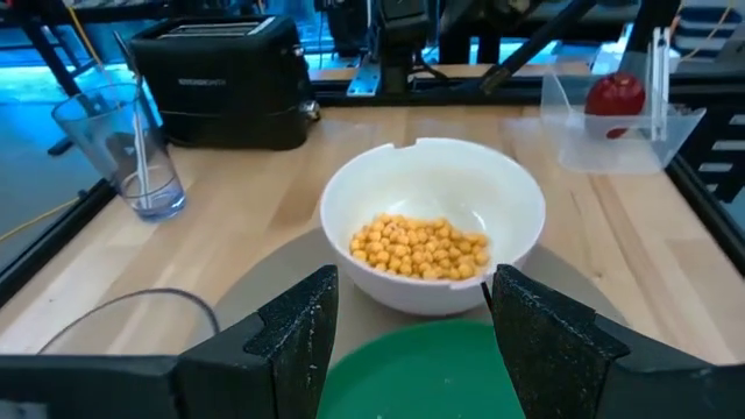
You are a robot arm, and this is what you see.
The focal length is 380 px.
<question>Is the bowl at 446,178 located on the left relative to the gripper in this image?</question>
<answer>nope</answer>
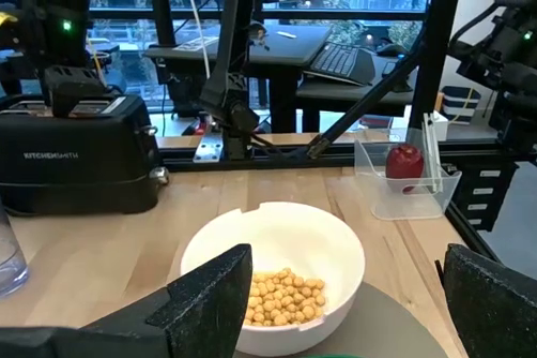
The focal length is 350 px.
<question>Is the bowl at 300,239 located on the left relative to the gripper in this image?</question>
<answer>yep</answer>
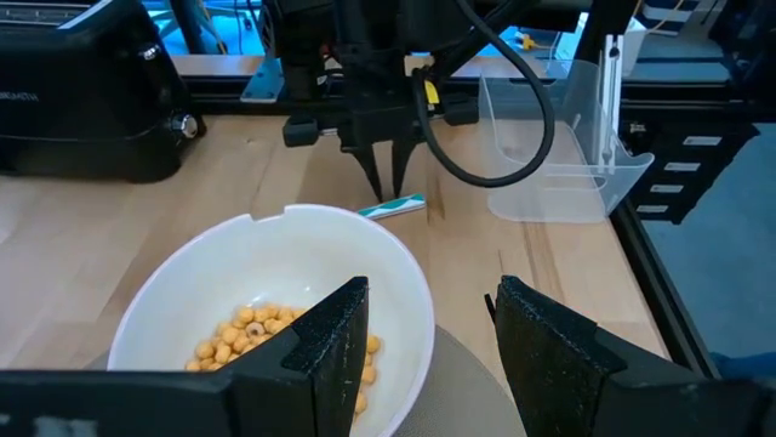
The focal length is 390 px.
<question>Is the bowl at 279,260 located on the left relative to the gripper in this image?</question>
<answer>yep</answer>
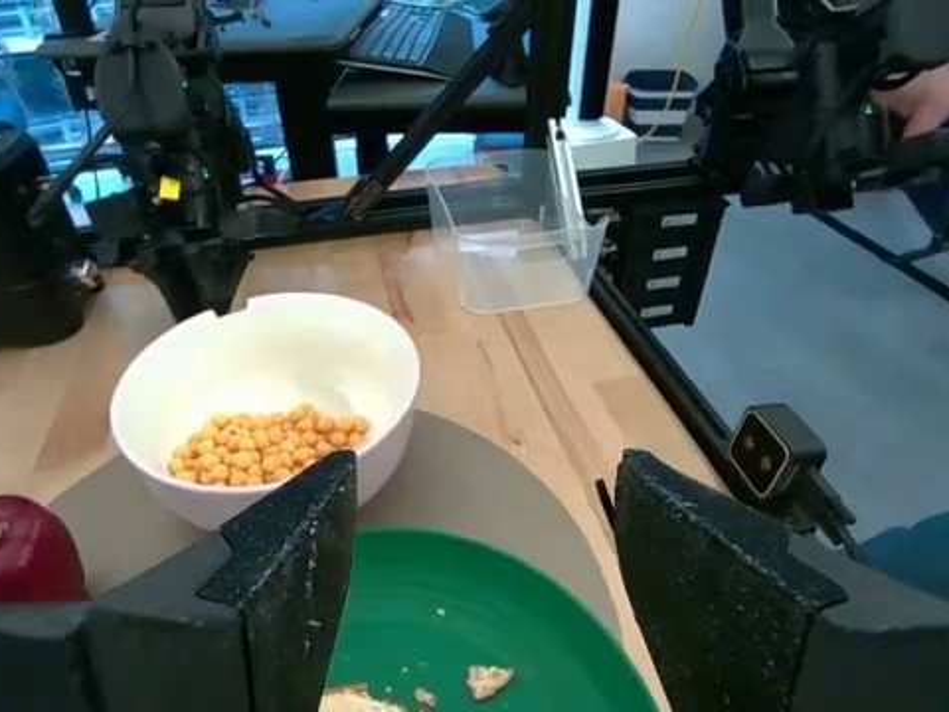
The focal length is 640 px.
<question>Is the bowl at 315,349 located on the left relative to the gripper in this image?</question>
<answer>yep</answer>
